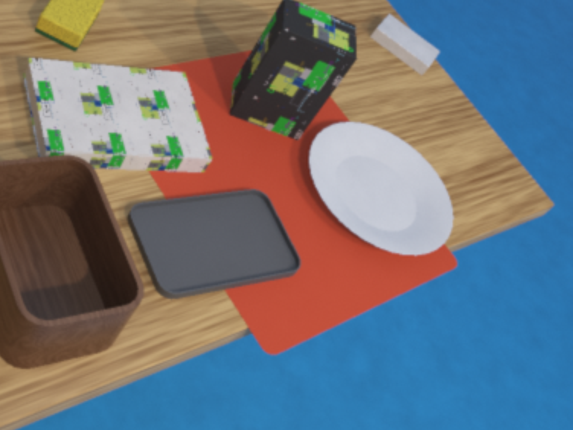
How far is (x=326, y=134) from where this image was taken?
1.156 metres

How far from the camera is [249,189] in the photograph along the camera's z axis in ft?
3.419

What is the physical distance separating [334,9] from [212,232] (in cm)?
54.1

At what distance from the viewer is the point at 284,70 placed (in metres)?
1.060

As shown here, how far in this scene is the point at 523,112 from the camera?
2.882 m

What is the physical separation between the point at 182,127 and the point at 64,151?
0.158 meters

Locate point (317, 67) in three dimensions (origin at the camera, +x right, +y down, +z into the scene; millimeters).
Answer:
(38, -177, 1055)

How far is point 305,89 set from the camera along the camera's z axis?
1.082 meters

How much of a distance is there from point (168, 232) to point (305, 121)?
0.265m

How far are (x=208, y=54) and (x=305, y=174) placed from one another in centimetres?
21.7

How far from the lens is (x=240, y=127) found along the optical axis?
1115 millimetres

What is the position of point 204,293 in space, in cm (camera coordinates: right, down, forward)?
(-8.7, 8.4, 93.8)

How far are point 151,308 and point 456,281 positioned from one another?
4.836 ft

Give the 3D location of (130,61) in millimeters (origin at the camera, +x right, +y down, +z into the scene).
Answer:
(-197, -194, 1095)

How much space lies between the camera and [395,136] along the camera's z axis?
121.8 centimetres

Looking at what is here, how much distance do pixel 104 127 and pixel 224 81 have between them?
0.766ft

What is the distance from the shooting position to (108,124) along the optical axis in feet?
3.208

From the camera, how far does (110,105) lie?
3.266 feet
